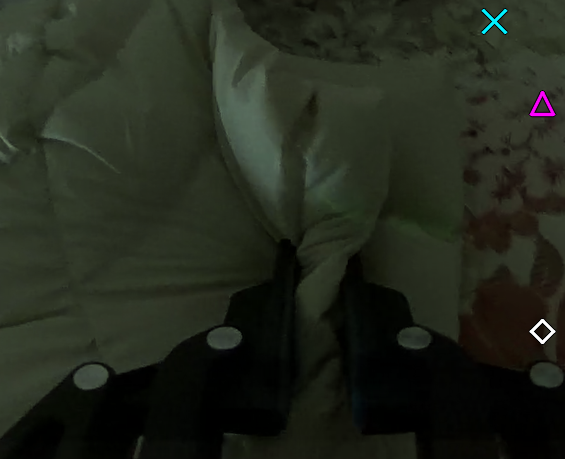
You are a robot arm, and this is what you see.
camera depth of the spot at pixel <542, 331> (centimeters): 11.7
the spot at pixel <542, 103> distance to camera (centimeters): 12.8
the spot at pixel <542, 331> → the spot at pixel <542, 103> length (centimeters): 7.9
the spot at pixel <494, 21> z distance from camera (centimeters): 14.7
